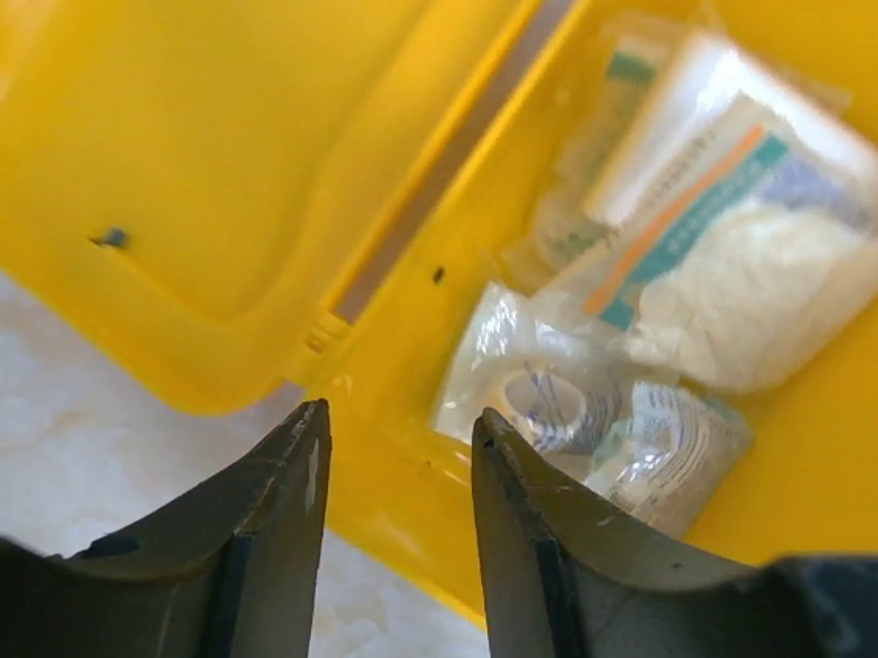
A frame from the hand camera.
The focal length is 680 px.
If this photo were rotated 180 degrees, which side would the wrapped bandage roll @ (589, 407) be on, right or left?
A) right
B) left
B) left
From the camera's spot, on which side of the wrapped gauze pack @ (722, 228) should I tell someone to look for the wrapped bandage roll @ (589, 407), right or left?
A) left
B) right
A) left
